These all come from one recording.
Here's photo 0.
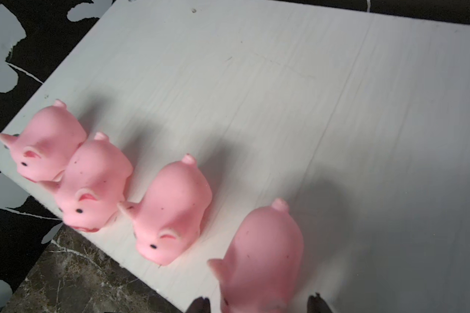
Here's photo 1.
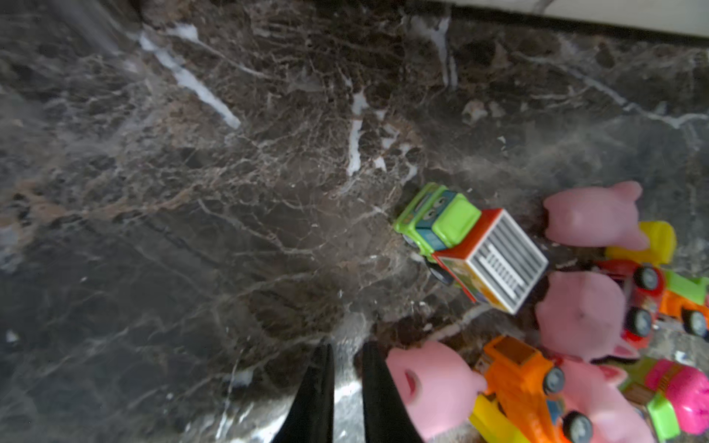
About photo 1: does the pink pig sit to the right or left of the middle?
right
